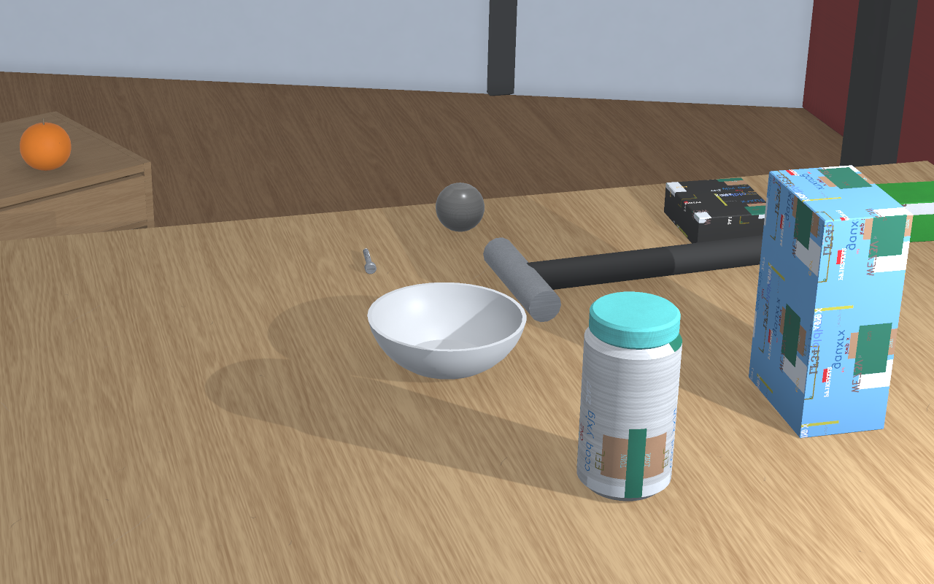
<question>Quick one: depth of the hammer at (609, 268) (m)? Tell me briefly.</question>
<answer>Close to 1.45 meters.</answer>
<question>What depth would a depth sensor at the camera report for the bowl at (446, 328) (m)? Answer in a sentence.</question>
<answer>I'd estimate 1.36 meters.</answer>
<question>What is the distance between the box at (715, 209) and pixel (824, 200), measured point to point (m)? Tell me briefly.</question>
<answer>Looks like 0.34 meters.</answer>
